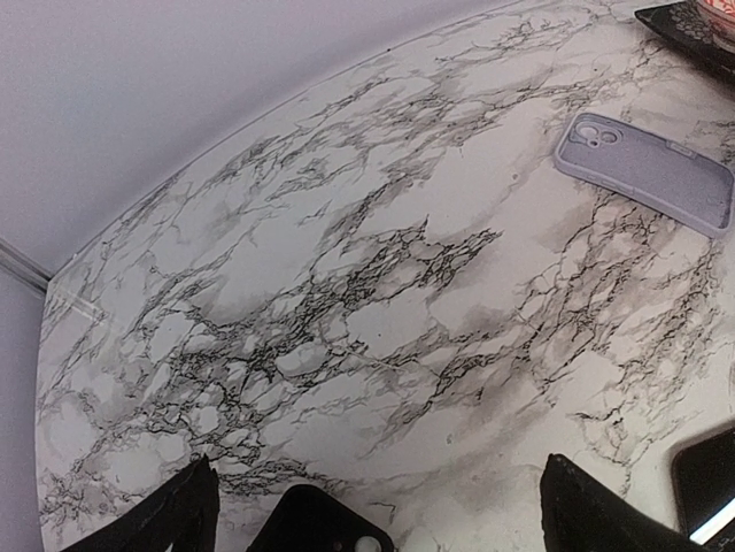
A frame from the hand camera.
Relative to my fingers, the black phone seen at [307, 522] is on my left.
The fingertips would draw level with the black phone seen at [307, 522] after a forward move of 2.4 inches.
